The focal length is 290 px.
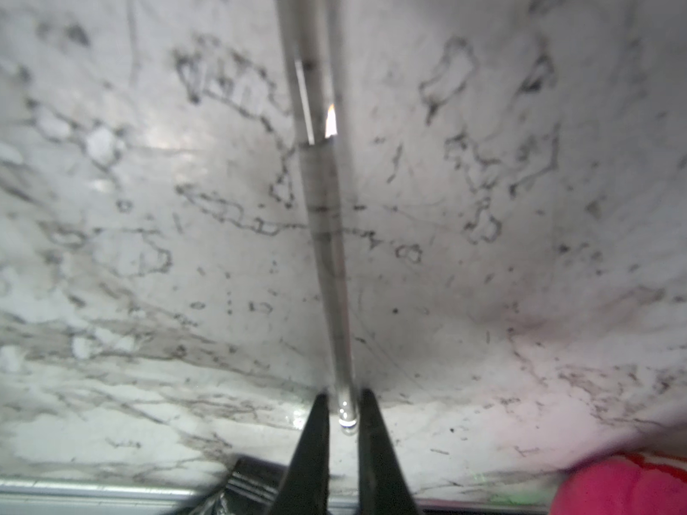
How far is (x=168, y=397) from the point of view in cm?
8.6

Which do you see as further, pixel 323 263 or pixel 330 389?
pixel 330 389

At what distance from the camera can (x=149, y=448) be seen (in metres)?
0.104

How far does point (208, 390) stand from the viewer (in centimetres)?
8.6

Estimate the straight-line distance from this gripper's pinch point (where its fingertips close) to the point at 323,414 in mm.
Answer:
13

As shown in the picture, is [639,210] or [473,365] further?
[473,365]

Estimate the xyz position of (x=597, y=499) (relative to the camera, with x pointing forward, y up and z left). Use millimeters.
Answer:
(143, -107, -119)

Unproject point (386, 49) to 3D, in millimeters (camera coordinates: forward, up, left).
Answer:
(40, 28, -6)

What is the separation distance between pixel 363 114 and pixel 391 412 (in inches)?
3.74

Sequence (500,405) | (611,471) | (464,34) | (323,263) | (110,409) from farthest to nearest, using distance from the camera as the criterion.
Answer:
1. (611,471)
2. (500,405)
3. (110,409)
4. (323,263)
5. (464,34)

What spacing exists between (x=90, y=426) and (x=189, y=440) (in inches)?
1.19

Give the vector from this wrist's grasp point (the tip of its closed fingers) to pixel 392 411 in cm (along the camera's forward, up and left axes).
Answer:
(0.9, -0.4, -2.1)

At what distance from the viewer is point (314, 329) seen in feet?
0.244

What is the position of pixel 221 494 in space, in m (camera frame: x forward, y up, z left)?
(0.110, -0.083, 0.046)

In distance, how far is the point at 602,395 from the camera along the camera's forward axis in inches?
4.45

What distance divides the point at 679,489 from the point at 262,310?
0.622 feet

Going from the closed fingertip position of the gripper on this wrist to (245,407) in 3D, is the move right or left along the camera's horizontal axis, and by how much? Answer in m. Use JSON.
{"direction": "left", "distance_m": 0.028}

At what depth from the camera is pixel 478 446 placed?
0.132 metres

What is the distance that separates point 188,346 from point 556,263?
0.301ft

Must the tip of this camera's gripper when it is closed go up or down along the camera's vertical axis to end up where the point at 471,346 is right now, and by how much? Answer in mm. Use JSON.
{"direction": "up", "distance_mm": 23}

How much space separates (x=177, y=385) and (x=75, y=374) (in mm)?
25

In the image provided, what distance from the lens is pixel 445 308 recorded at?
0.244 feet

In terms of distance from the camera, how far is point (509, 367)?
0.094 metres

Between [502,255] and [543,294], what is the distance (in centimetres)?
2.0

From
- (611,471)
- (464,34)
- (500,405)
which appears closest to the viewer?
(464,34)

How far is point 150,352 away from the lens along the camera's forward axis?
0.074m

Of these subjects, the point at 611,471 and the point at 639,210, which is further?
the point at 611,471
